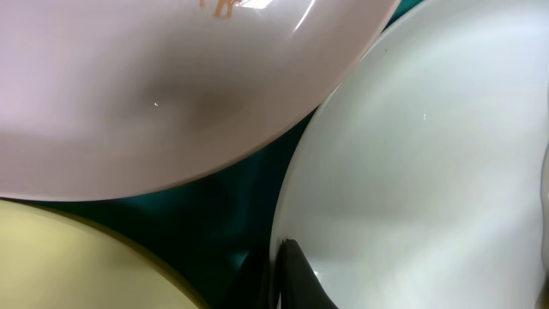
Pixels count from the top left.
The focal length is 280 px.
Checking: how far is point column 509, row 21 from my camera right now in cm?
9 cm
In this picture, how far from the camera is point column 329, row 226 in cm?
10 cm
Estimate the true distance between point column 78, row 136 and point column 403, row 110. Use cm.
11 cm
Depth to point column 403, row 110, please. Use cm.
9 cm
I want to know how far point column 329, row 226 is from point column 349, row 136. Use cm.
3 cm
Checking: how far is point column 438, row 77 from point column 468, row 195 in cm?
5 cm
